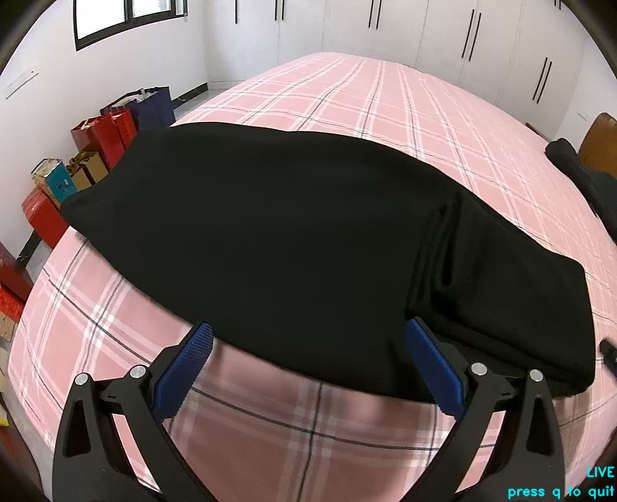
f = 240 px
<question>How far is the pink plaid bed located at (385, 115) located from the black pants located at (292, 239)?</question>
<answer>14.0 in</answer>
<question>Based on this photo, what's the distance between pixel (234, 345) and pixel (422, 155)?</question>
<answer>13.3 in</answer>
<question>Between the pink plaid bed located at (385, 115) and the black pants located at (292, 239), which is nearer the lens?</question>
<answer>The black pants</answer>
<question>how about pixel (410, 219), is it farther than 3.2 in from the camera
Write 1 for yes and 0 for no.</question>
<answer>1</answer>
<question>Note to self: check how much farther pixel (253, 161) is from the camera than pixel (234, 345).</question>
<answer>3.5 in</answer>
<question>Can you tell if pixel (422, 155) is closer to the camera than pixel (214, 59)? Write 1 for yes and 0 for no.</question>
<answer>1</answer>
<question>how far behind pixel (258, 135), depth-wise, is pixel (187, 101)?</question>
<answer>62.9 in</answer>
